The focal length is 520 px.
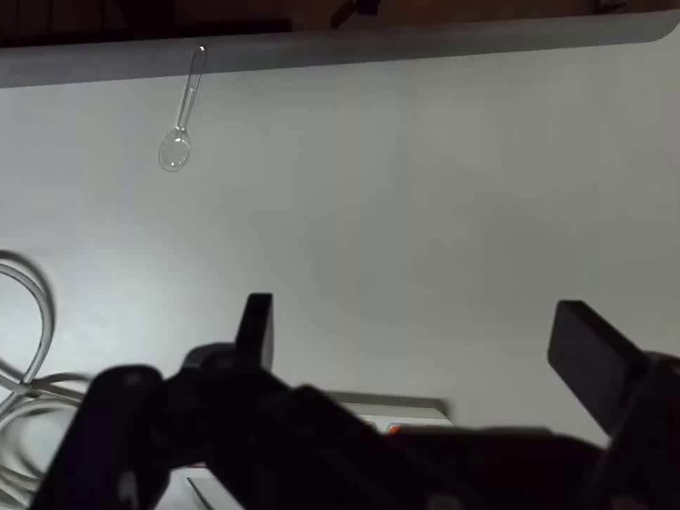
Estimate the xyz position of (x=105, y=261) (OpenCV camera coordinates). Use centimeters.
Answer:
(-22.1, 0.6, 48.2)

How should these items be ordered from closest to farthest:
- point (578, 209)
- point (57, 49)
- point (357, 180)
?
point (57, 49) → point (357, 180) → point (578, 209)

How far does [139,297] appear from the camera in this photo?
497mm

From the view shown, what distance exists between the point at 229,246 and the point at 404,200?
0.188m

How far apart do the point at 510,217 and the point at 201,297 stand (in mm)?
348

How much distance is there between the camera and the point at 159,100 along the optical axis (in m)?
0.467

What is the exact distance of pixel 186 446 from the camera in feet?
0.370

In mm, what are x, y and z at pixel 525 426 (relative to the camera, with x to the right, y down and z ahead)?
(231, 215, 661)

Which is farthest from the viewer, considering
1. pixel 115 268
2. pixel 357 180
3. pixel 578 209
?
pixel 578 209

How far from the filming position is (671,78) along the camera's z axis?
1.939ft

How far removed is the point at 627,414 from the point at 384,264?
468mm

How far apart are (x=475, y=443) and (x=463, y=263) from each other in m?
0.508

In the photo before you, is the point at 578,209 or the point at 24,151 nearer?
the point at 24,151

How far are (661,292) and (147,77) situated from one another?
65.1cm

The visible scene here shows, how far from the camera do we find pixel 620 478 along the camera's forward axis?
7.6 cm

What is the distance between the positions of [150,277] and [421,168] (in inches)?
11.68

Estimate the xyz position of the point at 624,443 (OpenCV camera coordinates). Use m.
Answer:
(0.046, 0.031, 0.087)

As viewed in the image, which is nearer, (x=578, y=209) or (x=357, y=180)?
(x=357, y=180)

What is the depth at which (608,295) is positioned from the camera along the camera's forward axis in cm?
65.6

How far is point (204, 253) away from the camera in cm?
50.7

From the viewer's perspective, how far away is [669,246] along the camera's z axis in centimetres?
66.3

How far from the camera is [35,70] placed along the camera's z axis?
1.423ft

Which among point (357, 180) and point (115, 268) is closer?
point (115, 268)
